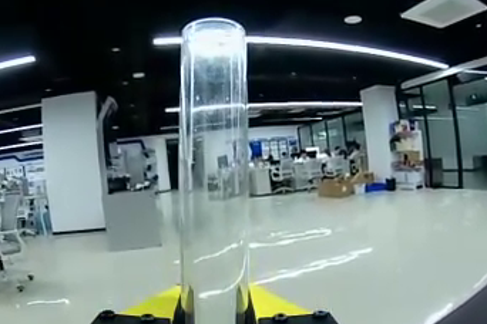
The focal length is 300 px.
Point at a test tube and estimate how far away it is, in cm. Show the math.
Pixel: (215, 83)
Edges: (181, 254), (247, 254)
Size in pixels = 247 - 181 = 66 px
Physical size ~ 2.1 cm
Distance from the camera = focal length * physical size / size in pixels = 300 * 2.1 / 66 = 9.5 cm
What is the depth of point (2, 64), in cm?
301.7
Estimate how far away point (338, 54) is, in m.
4.713
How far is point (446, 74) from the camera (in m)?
4.560
